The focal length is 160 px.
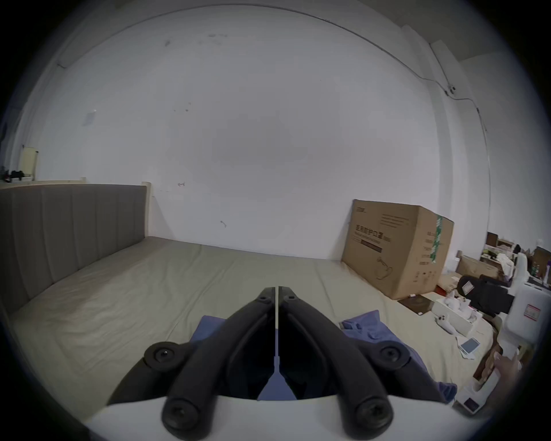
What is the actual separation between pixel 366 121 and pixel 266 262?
4.518 feet

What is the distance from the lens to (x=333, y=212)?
3.810ft

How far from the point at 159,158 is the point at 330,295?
1.341m

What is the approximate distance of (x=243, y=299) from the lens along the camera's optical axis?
548 mm

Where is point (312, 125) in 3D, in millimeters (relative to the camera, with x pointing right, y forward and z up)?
(265, 1041, 697)

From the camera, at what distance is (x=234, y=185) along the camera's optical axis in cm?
103.1

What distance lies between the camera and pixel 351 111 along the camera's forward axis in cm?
105.7

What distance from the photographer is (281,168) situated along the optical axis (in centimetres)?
105.9

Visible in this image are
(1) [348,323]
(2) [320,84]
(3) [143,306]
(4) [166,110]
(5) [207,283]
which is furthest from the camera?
(2) [320,84]

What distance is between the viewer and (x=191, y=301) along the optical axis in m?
0.459

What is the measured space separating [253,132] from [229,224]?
2.122ft

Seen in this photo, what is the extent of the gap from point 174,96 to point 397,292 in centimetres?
192.5

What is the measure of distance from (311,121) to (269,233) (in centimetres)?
87.2

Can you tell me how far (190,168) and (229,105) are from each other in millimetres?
524

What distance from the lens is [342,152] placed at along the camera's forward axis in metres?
1.101

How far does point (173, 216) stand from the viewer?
993 millimetres

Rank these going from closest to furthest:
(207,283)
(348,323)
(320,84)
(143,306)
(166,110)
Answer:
(143,306), (348,323), (207,283), (166,110), (320,84)

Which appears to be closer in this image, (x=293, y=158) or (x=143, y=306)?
(x=143, y=306)

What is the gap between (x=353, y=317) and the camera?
496mm

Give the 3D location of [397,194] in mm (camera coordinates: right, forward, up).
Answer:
(1115, 1216, 248)

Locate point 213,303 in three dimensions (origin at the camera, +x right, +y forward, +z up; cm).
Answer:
(-21.1, 48.3, -27.9)

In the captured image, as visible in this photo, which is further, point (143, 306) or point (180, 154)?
point (180, 154)

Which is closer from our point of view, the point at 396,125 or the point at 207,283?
the point at 207,283
